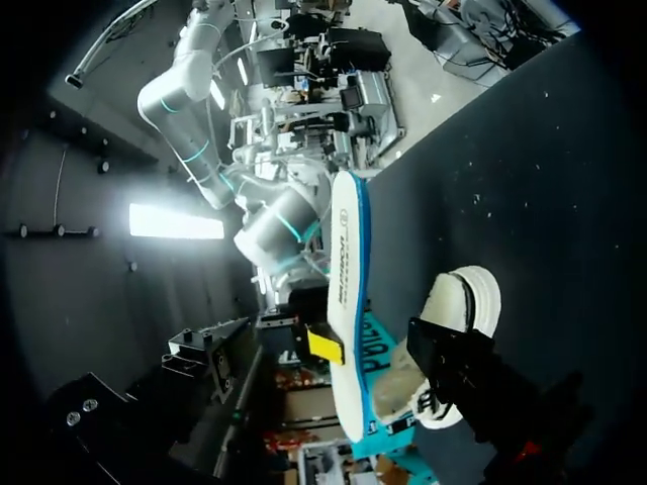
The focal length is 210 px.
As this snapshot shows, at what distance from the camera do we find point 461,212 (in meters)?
0.22

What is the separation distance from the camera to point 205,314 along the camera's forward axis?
11.274 feet

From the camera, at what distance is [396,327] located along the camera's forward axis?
0.47 m

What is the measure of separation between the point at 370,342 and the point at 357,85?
1995 millimetres

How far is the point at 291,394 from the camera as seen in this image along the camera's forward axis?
135.41 inches

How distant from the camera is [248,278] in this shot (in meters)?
5.15

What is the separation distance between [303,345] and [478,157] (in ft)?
1.00

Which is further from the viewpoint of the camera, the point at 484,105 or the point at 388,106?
the point at 388,106

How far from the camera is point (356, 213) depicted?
120 millimetres

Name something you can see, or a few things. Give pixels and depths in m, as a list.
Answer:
- insole [349, 293]: 0.137 m
- shoe [461, 308]: 0.173 m

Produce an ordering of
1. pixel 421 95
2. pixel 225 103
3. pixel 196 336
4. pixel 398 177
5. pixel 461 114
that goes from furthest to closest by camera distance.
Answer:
1. pixel 225 103
2. pixel 421 95
3. pixel 398 177
4. pixel 461 114
5. pixel 196 336

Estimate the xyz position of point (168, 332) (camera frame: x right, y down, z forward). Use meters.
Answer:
(-2.333, 1.211, 2.245)

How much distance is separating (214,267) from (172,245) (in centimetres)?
153.5

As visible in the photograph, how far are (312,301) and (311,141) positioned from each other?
4.09 metres

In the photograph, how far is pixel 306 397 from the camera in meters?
3.37

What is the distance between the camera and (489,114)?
13.2 centimetres

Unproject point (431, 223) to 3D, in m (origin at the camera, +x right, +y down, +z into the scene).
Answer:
(0.149, -0.037, 0.290)

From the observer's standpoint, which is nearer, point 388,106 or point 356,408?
point 356,408
